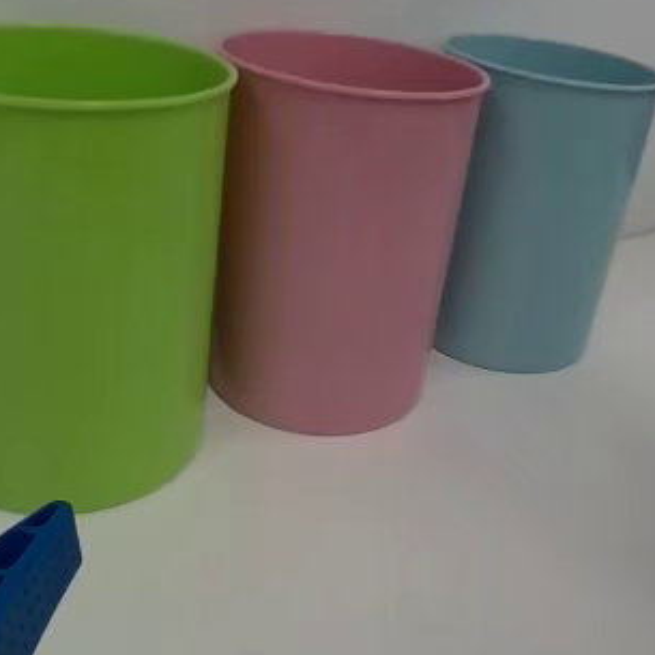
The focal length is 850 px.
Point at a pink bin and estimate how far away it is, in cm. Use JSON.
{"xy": [342, 194], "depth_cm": 46.8}
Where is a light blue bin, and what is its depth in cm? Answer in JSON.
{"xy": [557, 155], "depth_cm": 57.3}
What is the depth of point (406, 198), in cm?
48.3
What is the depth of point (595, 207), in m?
0.603
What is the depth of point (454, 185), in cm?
51.2
